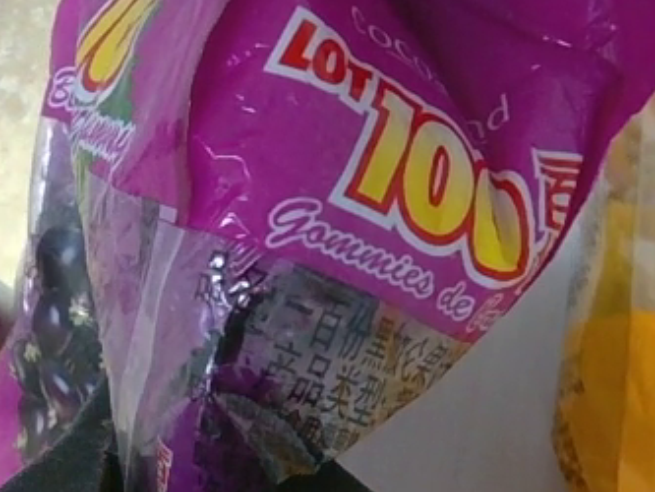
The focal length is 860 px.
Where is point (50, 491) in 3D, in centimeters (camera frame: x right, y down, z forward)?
(-2.9, 2.6, 8.6)

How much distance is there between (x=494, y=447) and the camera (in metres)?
0.213

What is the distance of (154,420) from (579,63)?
6.5cm

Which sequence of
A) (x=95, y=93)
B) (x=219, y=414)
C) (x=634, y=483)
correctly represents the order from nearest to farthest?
(x=219, y=414) → (x=95, y=93) → (x=634, y=483)

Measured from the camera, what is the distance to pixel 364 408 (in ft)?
0.315

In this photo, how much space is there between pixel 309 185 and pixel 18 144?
1.111ft

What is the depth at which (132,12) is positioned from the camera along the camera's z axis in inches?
4.23

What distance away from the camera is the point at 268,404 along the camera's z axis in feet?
0.294

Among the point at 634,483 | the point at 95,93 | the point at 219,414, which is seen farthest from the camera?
the point at 634,483

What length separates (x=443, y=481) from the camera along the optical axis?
213 millimetres

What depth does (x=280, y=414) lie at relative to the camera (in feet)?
0.297

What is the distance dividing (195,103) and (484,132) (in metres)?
0.036

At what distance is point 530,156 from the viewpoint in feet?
0.342

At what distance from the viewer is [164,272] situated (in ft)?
0.292

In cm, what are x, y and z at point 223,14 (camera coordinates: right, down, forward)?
(-1.1, -2.4, 8.9)

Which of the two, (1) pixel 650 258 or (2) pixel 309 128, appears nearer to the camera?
(2) pixel 309 128

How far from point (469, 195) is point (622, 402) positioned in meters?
0.079

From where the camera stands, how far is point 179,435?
8.5cm

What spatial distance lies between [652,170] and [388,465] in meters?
0.095

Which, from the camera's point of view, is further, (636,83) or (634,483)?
(634,483)

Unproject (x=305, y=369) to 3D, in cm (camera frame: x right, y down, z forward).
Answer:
(-0.3, 1.3, 9.1)

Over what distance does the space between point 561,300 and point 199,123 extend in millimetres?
157

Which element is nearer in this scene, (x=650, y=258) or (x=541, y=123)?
(x=541, y=123)
